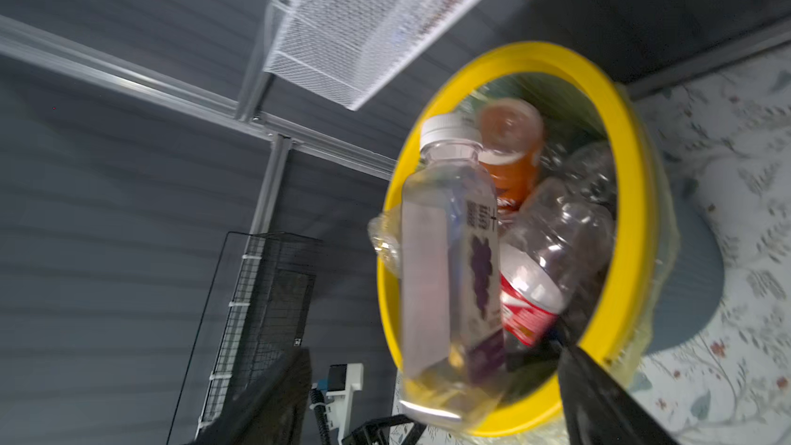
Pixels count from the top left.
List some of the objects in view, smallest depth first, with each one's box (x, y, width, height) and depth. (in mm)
- yellow-rimmed trash bin: [378, 42, 301, 395]; 147 mm
- orange plastic bottle: [477, 98, 66, 117]; 251 mm

